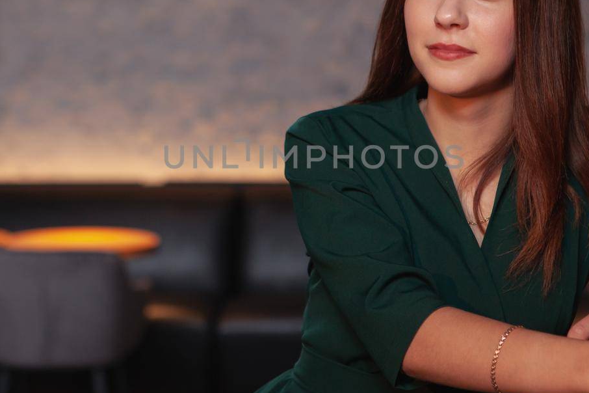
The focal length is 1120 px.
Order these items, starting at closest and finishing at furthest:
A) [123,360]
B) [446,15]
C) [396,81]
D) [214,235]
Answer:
[446,15] → [396,81] → [123,360] → [214,235]

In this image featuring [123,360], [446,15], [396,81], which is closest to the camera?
[446,15]

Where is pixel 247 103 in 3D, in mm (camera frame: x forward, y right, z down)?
(5424, -230, -451)

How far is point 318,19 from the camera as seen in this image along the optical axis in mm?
5349

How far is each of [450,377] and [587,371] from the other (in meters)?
0.15

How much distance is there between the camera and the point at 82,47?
5438mm

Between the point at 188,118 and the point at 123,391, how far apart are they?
1.48m

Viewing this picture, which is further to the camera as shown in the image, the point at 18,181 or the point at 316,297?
the point at 18,181

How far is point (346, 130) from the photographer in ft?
4.82

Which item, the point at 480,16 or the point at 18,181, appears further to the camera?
the point at 18,181

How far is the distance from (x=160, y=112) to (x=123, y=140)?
229 mm

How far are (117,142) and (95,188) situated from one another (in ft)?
0.89

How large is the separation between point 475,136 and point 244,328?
3.24 m

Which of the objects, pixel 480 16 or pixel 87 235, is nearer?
pixel 480 16

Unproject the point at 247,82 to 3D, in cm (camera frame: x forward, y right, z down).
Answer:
(541, -23, -56)

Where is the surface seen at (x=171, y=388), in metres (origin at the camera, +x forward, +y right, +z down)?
(4.67, -0.51, 0.80)

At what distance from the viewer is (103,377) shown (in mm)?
4382

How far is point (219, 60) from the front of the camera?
5415 mm

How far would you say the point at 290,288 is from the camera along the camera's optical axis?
518cm

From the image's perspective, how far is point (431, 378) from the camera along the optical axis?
1182 millimetres

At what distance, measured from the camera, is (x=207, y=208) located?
5.21m

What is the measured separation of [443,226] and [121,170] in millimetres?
4227

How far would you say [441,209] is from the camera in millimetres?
1415
